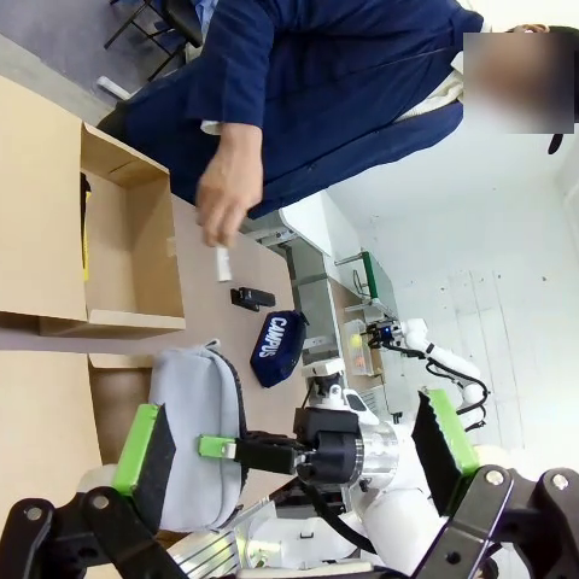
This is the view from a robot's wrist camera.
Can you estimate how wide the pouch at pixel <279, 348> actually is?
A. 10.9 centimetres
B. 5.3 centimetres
A
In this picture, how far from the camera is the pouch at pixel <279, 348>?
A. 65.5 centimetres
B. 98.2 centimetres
B
